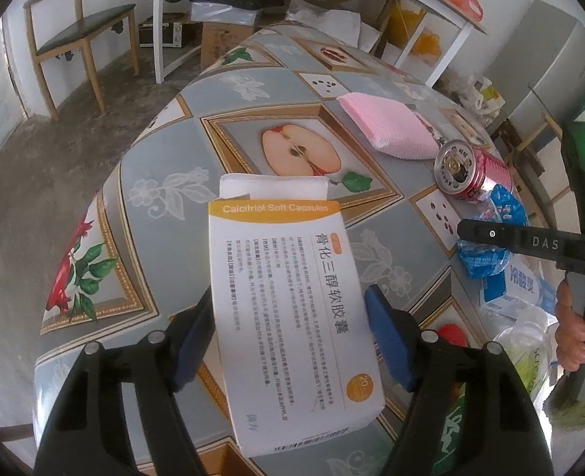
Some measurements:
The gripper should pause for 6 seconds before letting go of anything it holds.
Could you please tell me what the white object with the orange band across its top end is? A medicine box
is point (x=448, y=110) closer than 20 centimetres to the camera No.
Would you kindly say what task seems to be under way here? A gripper seems to be picking up or putting down an item on a table.
Ranking point (x=438, y=208) and the white-and-orange cardboard medicine box at (x=293, y=313) by distance from the camera, which comes out farther? Reply in plain English. Ranking point (x=438, y=208) and the white-and-orange cardboard medicine box at (x=293, y=313) by depth, the farther comes out as point (x=438, y=208).
Do you think point (x=95, y=233) or point (x=122, y=58) is closer to the camera? Reply in plain English. Of point (x=95, y=233) and point (x=122, y=58), the one in front from the camera's view is point (x=95, y=233).
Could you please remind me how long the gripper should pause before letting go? 6 seconds
Estimate the distance from the camera to point (x=250, y=175). Reply in plain English. The range from the camera to point (x=250, y=175) is 13.9 centimetres.
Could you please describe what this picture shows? Black gripper jaws are around a white and orange box on a decorated tile-patterned table, with several colourful items and another hand-held gripper on the right.
